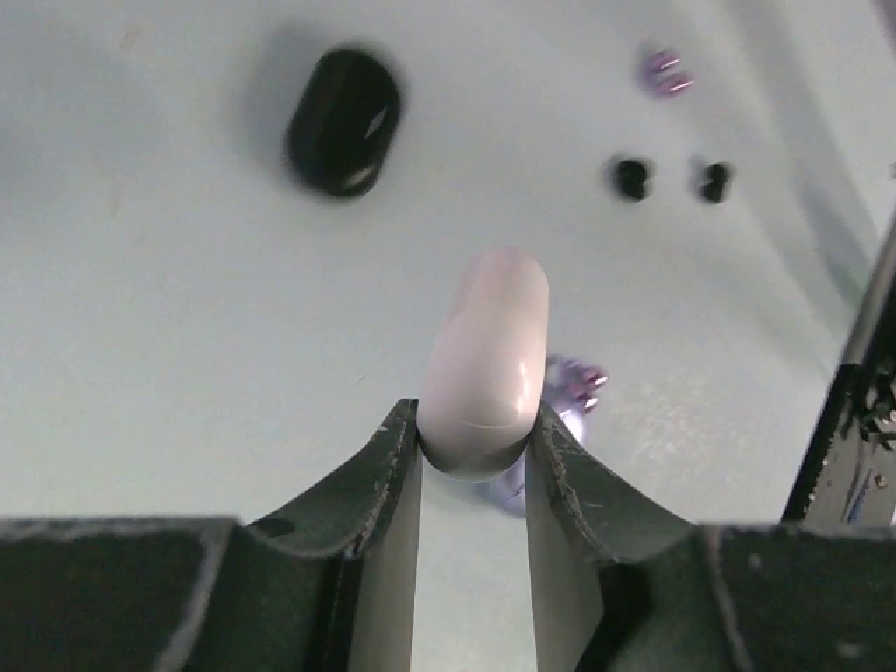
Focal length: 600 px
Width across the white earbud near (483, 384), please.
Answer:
about 2.3 cm
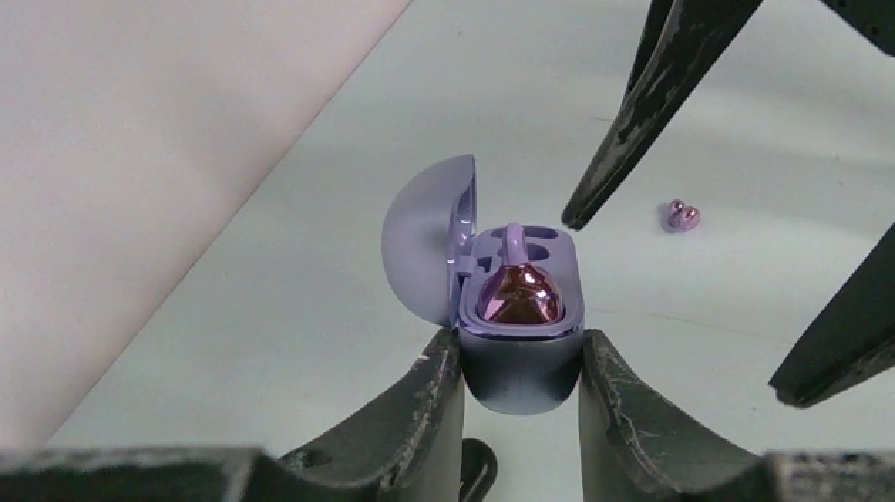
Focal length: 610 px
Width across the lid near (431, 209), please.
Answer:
about 1.8 cm
